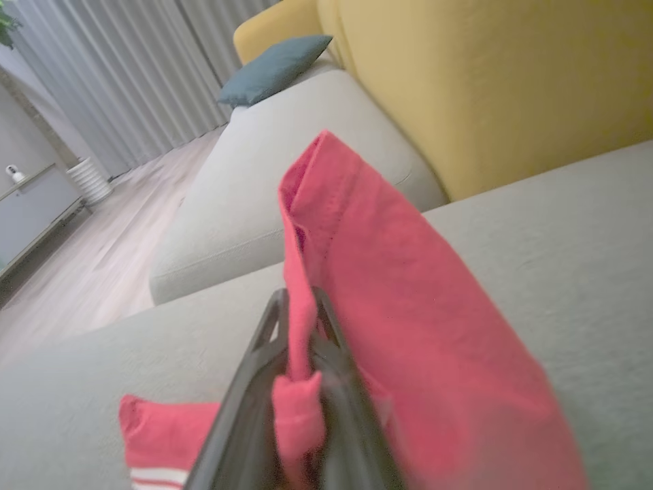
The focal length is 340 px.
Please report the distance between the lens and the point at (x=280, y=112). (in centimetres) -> 109.1 centimetres
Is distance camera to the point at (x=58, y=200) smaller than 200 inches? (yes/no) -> Yes
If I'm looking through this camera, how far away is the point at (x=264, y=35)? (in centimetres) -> 243.9 centimetres
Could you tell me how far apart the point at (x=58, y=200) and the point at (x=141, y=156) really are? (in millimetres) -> 1336 millimetres
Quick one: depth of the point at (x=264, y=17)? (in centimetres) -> 243.0 centimetres
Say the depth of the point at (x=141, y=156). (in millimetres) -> 3672 millimetres
